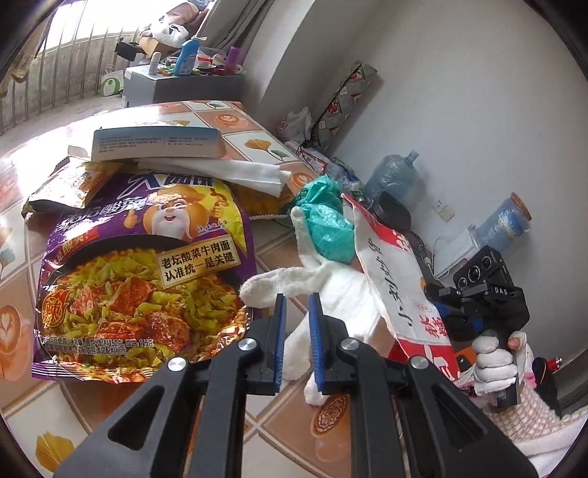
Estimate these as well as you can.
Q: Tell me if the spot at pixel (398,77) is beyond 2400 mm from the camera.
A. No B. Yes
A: A
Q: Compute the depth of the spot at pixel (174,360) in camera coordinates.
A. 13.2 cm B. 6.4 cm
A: B
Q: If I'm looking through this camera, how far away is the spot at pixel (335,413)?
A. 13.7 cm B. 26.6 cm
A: A
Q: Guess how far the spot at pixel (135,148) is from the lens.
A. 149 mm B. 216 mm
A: A
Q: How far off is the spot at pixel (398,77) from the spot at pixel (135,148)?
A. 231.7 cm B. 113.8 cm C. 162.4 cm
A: C
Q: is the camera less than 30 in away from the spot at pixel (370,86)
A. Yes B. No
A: B
